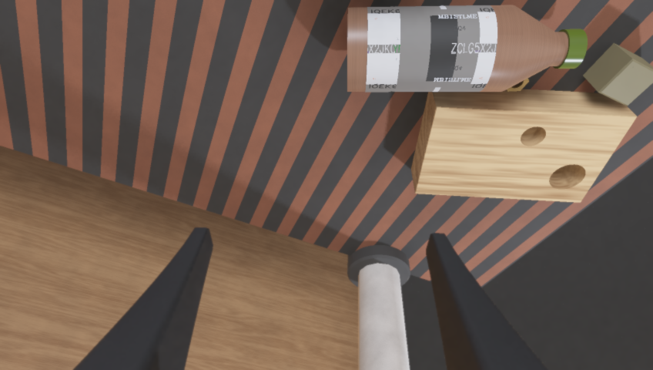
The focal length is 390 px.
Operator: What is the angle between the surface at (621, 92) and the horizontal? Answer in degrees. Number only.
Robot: 0
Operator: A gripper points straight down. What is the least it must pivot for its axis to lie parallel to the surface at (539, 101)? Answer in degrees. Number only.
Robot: 0
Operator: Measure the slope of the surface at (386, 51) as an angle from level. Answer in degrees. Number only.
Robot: 23
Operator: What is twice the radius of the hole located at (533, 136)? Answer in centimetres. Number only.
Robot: 2.2
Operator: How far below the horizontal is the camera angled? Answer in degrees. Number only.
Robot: 47
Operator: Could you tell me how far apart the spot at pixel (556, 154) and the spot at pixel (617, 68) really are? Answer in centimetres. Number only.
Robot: 8.6
